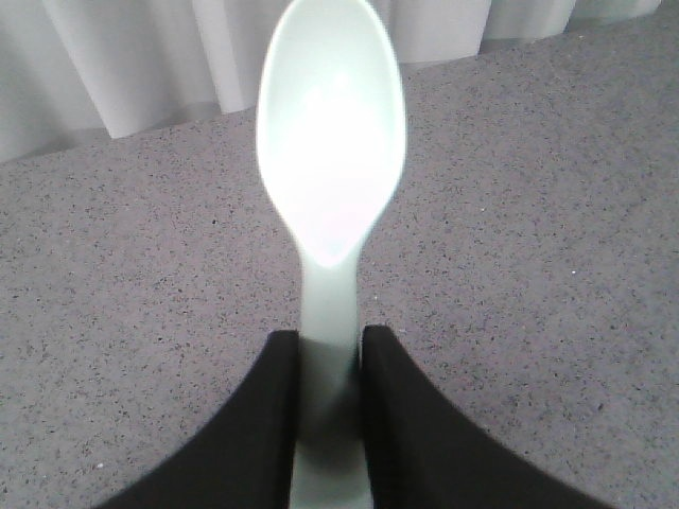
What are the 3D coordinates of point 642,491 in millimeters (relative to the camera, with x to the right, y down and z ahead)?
(221, 182, 374)

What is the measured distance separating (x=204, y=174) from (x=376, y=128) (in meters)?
0.42

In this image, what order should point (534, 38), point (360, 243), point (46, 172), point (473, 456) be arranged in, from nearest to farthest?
point (473, 456)
point (360, 243)
point (46, 172)
point (534, 38)

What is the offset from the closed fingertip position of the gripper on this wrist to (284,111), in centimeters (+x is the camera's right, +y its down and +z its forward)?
(-1.3, -6.5, 2.9)

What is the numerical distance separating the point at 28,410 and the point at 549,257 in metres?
0.45

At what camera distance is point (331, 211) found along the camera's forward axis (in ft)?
0.46

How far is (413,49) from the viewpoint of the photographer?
0.62m

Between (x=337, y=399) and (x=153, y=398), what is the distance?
0.35m

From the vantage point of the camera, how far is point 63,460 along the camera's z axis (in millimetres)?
397

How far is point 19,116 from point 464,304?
1.591 ft

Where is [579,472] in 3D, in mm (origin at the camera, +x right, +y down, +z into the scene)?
(180, 172, 382)

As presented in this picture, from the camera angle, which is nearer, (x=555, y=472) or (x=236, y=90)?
(x=555, y=472)

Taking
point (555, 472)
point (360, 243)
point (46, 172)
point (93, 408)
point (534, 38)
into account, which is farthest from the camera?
point (534, 38)

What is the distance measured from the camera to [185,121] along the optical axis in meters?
0.59

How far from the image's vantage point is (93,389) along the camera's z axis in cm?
42.5

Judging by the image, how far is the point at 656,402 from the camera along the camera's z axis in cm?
40.6

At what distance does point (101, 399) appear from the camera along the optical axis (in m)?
0.42

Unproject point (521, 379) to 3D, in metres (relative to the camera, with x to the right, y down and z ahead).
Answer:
(0.152, 0.115, 0.419)

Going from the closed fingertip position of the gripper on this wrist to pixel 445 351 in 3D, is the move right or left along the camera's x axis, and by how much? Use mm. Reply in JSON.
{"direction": "right", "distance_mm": 95}

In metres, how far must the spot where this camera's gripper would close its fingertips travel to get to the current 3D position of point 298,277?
0.35

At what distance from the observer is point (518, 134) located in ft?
1.83

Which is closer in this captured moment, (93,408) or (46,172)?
(93,408)

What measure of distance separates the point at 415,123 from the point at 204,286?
0.28 m

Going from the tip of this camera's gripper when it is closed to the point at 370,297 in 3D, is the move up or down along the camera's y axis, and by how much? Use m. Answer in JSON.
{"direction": "down", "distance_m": 0.026}

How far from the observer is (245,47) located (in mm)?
540

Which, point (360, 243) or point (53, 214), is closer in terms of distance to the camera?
point (360, 243)

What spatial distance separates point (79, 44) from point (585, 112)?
20.07 inches
